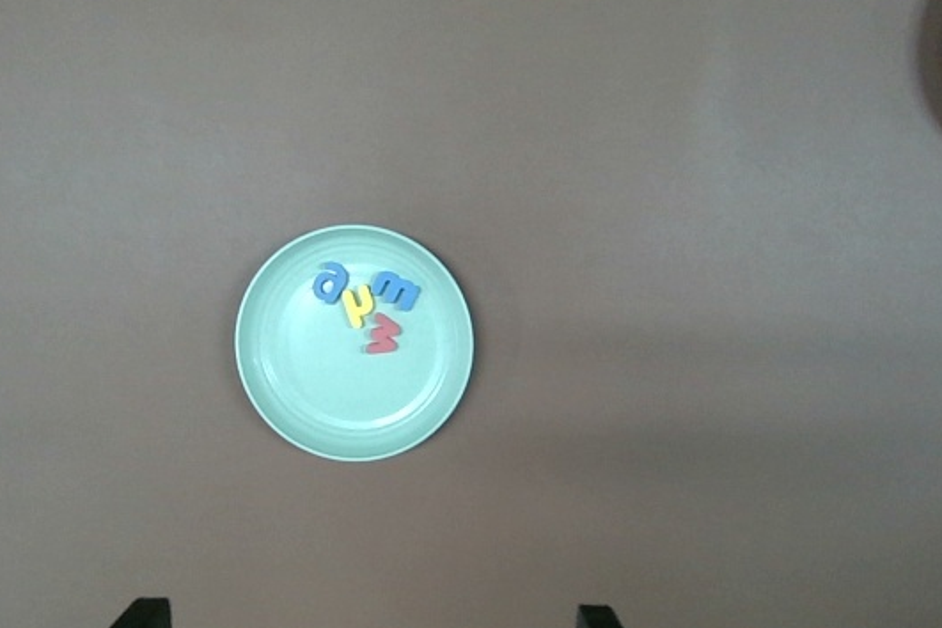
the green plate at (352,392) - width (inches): 8
